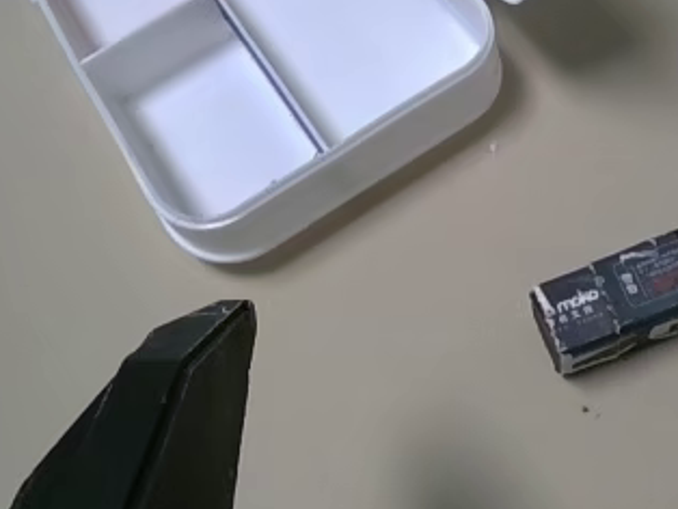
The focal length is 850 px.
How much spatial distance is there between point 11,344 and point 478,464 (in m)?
0.112

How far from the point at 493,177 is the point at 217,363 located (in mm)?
101

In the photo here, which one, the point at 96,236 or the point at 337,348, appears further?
the point at 96,236

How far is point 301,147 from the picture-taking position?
7.98 inches

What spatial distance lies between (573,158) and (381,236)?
4.6cm

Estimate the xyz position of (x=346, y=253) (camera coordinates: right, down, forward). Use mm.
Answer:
(2, 0, 191)

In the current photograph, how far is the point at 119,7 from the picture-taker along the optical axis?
0.784ft

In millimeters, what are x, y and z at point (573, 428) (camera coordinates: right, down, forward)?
(45, 34, 161)

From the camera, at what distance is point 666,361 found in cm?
16.1

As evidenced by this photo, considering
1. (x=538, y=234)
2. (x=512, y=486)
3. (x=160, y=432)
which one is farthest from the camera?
(x=538, y=234)

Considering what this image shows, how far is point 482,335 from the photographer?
0.174m

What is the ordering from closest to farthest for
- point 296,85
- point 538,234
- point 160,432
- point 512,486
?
point 160,432, point 512,486, point 538,234, point 296,85

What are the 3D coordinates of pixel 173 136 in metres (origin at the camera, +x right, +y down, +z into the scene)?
(-0.040, -0.029, 0.214)

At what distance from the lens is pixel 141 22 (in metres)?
0.235

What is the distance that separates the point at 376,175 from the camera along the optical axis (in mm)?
193

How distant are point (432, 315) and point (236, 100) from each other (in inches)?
3.01

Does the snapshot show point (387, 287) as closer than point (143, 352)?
No

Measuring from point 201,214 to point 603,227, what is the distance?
3.61 inches

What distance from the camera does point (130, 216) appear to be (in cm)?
21.2

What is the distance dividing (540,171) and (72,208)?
11.4 cm

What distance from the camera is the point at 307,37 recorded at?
214 millimetres

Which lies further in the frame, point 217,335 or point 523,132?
point 523,132

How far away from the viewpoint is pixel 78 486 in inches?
3.25
